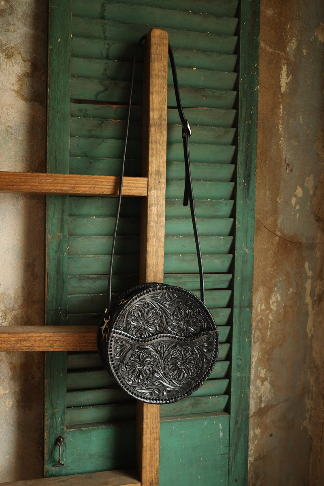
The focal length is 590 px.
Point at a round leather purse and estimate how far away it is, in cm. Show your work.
Location: (158, 318)
Endpoints: (156, 403), (170, 50)
Span in pixels = sqrt((170 - 156)^2 + (403 - 50)^2) = 353 px
Physical span ≈ 61.3 cm
Depth = focal length * physical span / span in pixels = 590 * 61.3 / 353 = 102.5 cm
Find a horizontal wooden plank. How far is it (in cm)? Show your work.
Location: (128, 54)
Endpoints: (71, 45), (235, 62)
Span in pixels = sqrt((235 - 71)^2 + (62 - 45)^2) = 165 px
Physical span ≈ 31.3 cm
Depth = focal length * physical span / span in pixels = 590 * 31.3 / 165 = 111.9 cm
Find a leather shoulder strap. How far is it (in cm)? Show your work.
Location: (188, 172)
Endpoints: (106, 312), (168, 45)
Span in pixels = sqrt((168 - 106)^2 + (312 - 45)^2) = 274 px
Physical span ≈ 50.1 cm
Depth = focal length * physical span / span in pixels = 590 * 50.1 / 274 = 107.9 cm
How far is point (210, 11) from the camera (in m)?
1.163
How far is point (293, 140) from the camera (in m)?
1.251
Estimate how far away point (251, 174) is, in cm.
119.7
